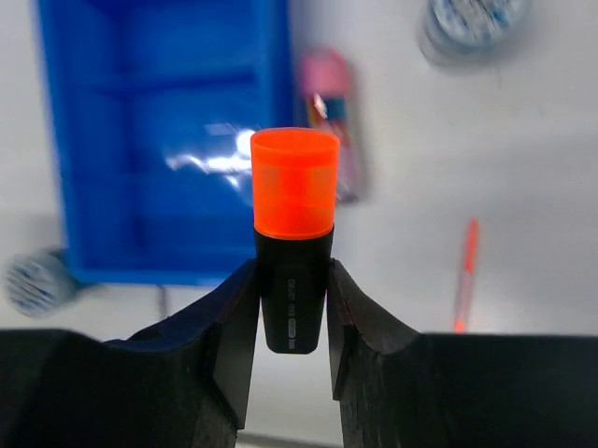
**Give me the depth of the spot at (190, 285). Give it in meters. Roughly is fine. Just the number.**
0.31

**Camera distance of the pink-copper tube located at (334, 121) in meters? Roughly is fine. Just the number.**
0.30

**What depth does the camera see the tape roll located at (473, 24) at in meters? Roughly is fine. Just the number.**
0.24

**Range to the thin orange pen located at (464, 271) in meters? Roughly is fine. Just the number.**
0.33

**Work out how far the orange cap located at (292, 224) is from the camera's viewpoint. Give it in meters. Roughly is fine. Just the number.**
0.12

